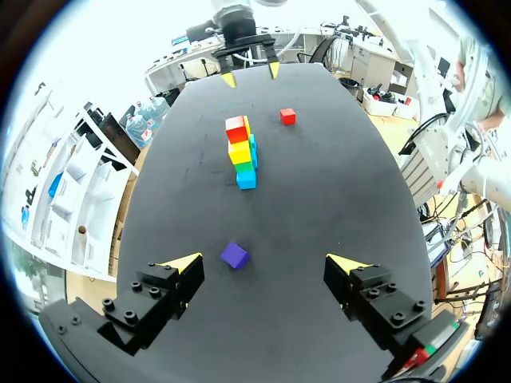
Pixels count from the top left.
Query: Does the yellow cube @ (238,151) surpass 47 mm in width? Reply YES or NO.
Result: NO
Query: between the green cube @ (245,167) and the red cube @ (236,132) which is further from camera
Result: green cube
Query: How long would a straight line from the green cube @ (245,167) to the yellow cube @ (238,151) be? In mm, please. A rough figure will do.
Result: 40
Query: Find the distance between the purple cube @ (235,255) and the camera. In mm, please. A rough figure will do.
Result: 235
